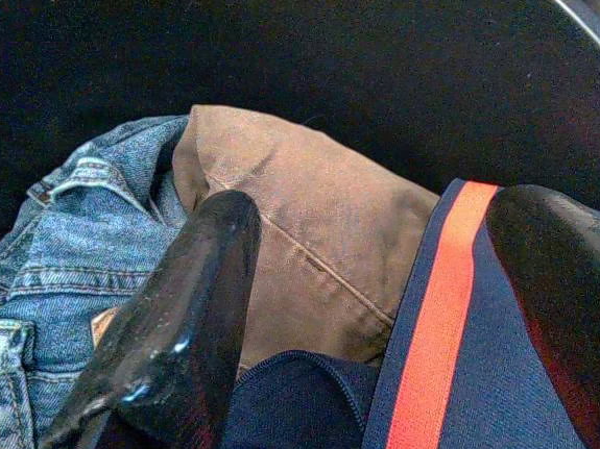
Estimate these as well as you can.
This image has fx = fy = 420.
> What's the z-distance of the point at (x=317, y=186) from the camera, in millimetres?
190
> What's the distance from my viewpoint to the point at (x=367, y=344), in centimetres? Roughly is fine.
18
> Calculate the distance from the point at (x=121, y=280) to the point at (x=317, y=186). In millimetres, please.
91
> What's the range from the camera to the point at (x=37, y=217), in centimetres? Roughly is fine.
20
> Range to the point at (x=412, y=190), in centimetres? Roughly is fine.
21
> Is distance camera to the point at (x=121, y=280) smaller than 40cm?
Yes.
